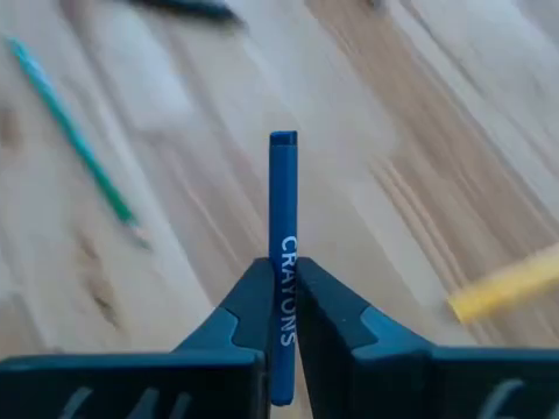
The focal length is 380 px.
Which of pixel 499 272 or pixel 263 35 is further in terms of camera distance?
pixel 263 35

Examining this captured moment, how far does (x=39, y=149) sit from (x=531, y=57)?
0.278 meters

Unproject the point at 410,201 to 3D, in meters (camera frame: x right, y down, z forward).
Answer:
(0.064, -0.004, 0.192)

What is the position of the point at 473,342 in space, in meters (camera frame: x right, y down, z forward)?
(0.087, 0.060, 0.175)

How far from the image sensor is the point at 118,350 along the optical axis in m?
0.186

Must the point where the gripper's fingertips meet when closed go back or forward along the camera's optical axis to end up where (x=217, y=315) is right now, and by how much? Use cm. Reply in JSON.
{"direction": "back", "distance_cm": 3.9}

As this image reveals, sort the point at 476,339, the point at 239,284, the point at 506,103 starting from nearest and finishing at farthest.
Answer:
the point at 239,284, the point at 476,339, the point at 506,103

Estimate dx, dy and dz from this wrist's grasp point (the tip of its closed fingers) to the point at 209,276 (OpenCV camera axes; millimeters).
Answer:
(-38, 16, 81)

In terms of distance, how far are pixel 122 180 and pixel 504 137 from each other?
201mm

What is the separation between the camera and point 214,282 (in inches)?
7.48

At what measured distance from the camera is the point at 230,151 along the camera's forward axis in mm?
205

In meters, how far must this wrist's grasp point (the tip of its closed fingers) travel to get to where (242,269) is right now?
0.084

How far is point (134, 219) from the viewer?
0.201 meters

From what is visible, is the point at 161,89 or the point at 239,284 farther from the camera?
the point at 161,89

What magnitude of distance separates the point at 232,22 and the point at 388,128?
0.112 metres

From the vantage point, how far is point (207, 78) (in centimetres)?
21.7

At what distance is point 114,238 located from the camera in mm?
199

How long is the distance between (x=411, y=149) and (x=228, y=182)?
0.096 m

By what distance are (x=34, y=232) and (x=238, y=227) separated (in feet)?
0.389

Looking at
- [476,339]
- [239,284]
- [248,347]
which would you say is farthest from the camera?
[476,339]

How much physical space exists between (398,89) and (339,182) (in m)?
0.060

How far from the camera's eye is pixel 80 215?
204mm

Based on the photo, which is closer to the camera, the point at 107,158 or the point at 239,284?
the point at 239,284

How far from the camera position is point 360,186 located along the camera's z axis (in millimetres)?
195

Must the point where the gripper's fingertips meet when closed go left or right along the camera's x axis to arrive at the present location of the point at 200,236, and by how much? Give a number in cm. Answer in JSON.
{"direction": "left", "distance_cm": 4.4}

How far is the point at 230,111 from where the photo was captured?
0.211 metres

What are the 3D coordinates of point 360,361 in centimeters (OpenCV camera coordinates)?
(1.2, 2.2, 5.7)
